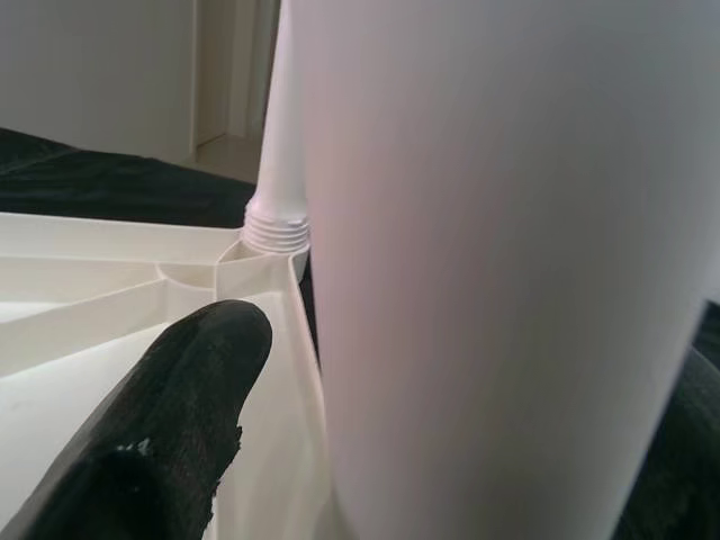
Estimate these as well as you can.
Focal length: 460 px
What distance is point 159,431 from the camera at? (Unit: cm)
5.9
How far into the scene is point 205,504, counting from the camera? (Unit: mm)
65
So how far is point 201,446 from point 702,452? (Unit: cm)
6.7
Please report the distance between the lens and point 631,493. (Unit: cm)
6.2
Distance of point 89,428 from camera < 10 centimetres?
Yes
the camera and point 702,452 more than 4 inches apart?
No
